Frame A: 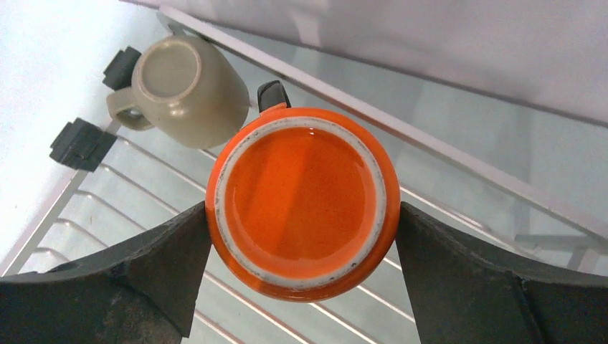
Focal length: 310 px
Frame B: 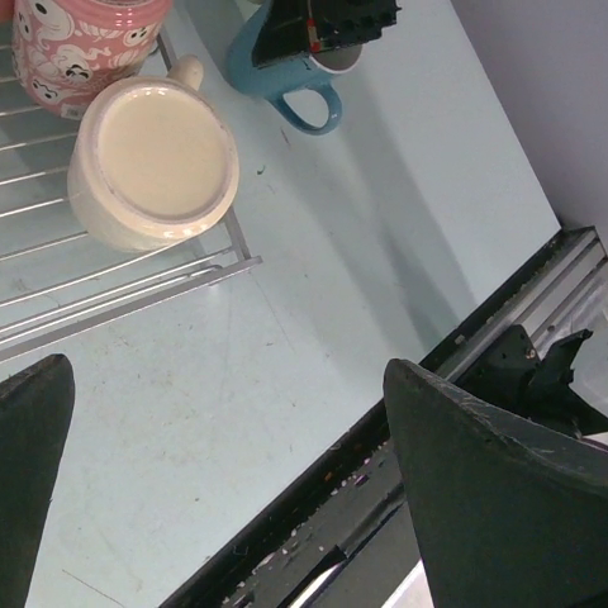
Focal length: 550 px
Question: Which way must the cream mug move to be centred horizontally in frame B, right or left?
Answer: right

